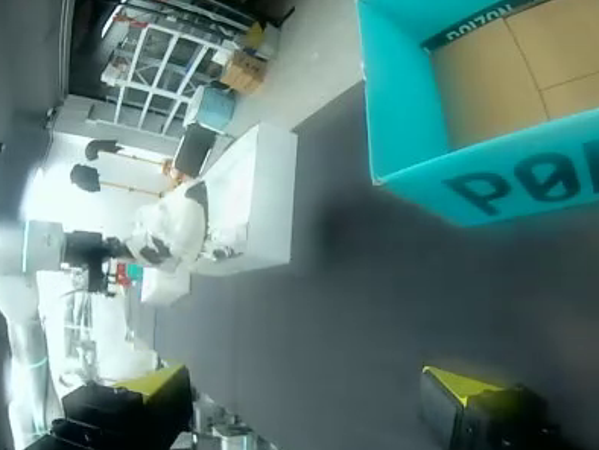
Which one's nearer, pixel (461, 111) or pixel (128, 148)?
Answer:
Pixel (461, 111)
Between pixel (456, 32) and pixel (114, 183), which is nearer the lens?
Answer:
Pixel (456, 32)
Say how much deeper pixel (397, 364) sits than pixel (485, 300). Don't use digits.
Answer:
Seven centimetres
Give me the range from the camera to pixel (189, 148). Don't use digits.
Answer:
One hundred seventy-four centimetres
